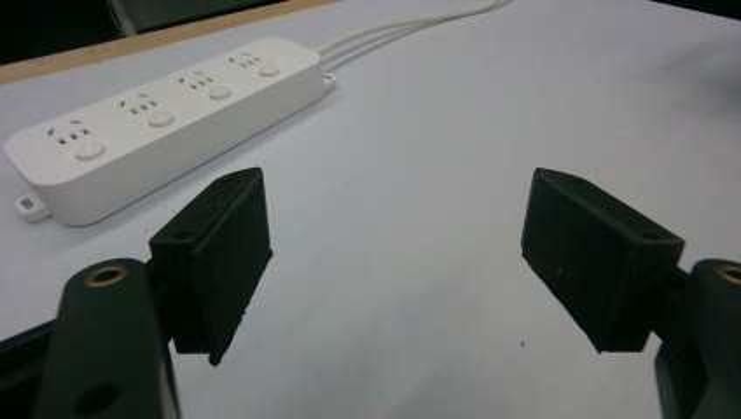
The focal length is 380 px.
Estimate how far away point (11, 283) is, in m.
0.186
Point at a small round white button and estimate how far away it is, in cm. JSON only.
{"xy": [163, 117], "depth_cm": 22.6}
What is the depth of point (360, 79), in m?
0.339
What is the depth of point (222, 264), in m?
0.081
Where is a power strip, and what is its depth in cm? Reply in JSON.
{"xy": [102, 154], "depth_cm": 20.4}
